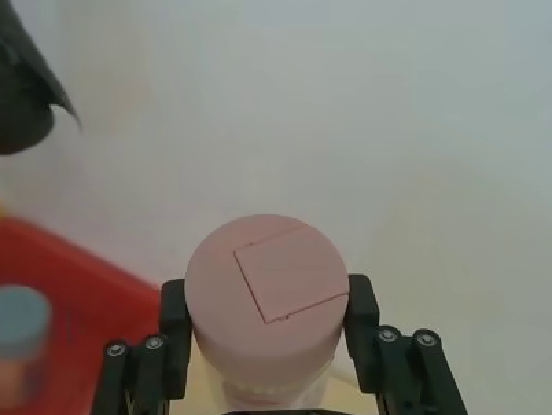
Comparing the spot at 470,352 and the spot at 408,346, the smaller distance from the camera belongs to the spot at 408,346.
Measured from the camera, the farther of the spot at 227,355 and the spot at 41,370 is the spot at 41,370.
The spot at 227,355 and the spot at 408,346 are 2 in apart.
Looking through the camera, the spot at 367,138 is about 13 in away.
